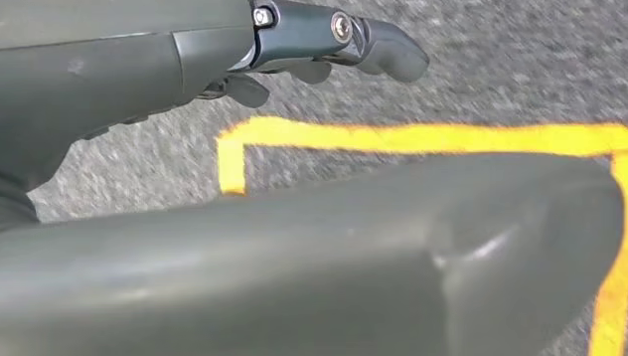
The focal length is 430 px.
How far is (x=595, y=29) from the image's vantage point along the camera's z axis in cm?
38.5

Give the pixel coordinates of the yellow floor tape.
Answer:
[438, 137]

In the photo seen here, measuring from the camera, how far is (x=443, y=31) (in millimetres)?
415

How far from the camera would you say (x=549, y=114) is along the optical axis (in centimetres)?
40.5

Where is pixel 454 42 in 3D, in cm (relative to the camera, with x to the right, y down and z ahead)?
(13.6, -13.1, 41.5)

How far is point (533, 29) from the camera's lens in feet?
1.303

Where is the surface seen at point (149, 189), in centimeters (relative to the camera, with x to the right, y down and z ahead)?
(-19.6, 1.4, 51.7)

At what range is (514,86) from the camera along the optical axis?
40.8 centimetres

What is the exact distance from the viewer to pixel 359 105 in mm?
447

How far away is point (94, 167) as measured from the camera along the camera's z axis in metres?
0.529

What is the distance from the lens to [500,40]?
15.94 inches
